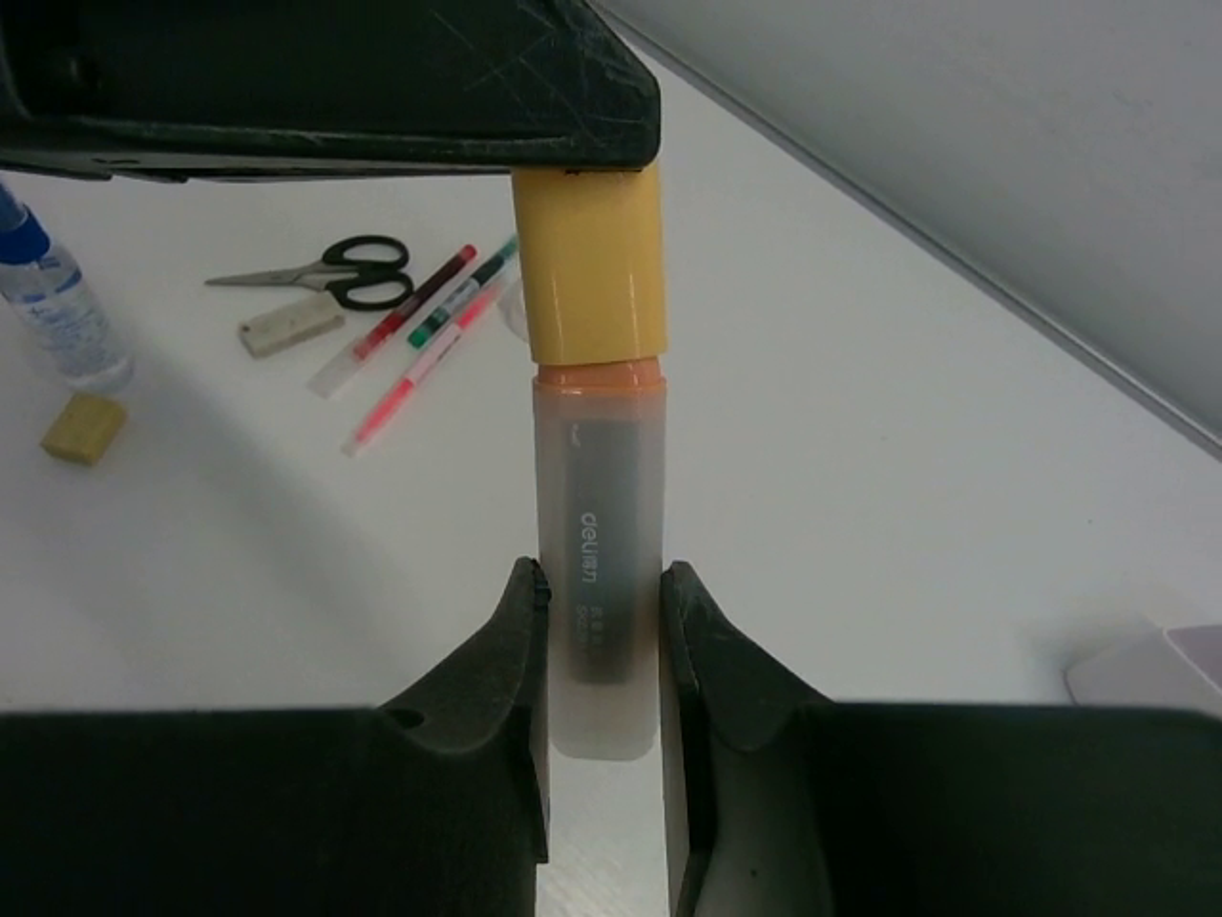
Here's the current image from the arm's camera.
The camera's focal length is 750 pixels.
The width across the small eraser at [90, 421] works out to three centimetres.
A grasp on the orange highlighter requires a jaw opening of about two centimetres.
A ruler laid along the orange highlighter would read about ten centimetres.
The blue-capped bottle at [44, 287] lies at a distance from the small eraser at [90, 421] of about seven centimetres.
